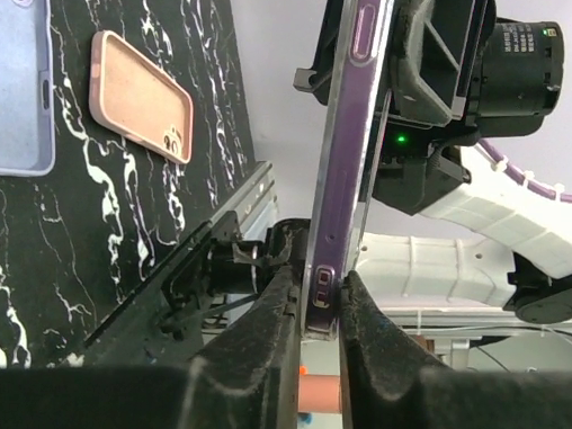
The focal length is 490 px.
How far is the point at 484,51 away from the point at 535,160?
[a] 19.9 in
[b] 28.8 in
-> [a]
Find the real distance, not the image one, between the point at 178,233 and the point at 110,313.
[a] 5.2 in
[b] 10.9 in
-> [a]
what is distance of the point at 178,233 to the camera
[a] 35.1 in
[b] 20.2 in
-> [b]
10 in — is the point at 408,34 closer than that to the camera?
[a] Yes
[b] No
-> [a]
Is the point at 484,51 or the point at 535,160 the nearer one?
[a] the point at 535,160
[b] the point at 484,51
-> [b]
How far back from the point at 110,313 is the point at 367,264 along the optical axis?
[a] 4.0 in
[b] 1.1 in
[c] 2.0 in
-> [a]
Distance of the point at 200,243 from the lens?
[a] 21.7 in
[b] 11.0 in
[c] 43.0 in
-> [a]
